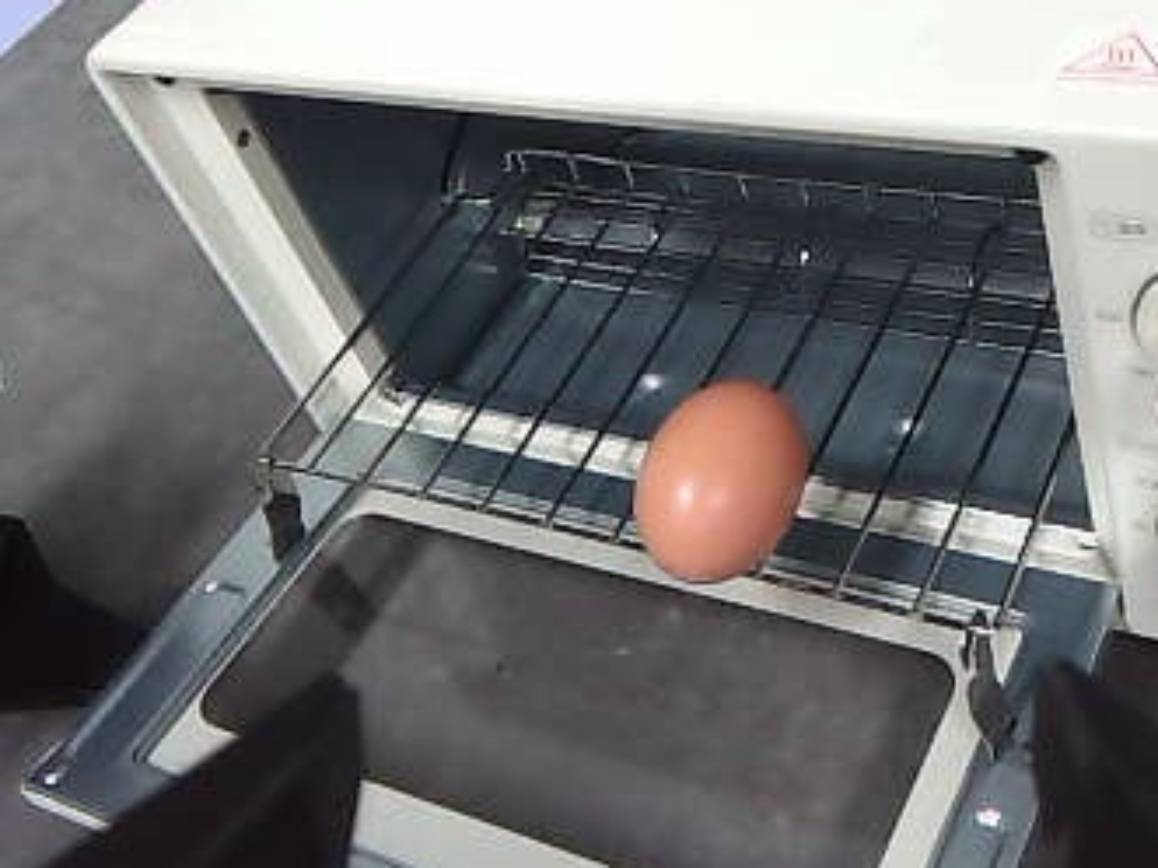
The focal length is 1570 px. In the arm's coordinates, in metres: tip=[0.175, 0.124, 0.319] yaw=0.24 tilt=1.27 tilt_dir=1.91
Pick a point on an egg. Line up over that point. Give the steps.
Egg: pixel (725, 477)
Spot straight below the gripper: below the image
Offset right in the image ≈ -0.051 m
Offset up in the image ≈ 0.225 m
Image right, in the arm's axes = (cos(yaw), sin(yaw)) = (cos(0.24), sin(0.24)) = (0.971, 0.238)
Image up, in the arm's axes = (-sin(yaw), cos(yaw)) = (-0.238, 0.971)
Move = offset right * image right + offset up * image up = -0.051 * (0.971, 0.238) + 0.225 * (-0.238, 0.971) = (-0.103, 0.206) m
New position = tip + move = (0.175, 0.124) + (-0.103, 0.206) = (0.072, 0.330) m
Length of the move = sqrt((-0.103)^2 + 0.206^2) = 0.230 m
Lined up to begin with (within 0.02 m)? 0.230 >= 0.02, so no
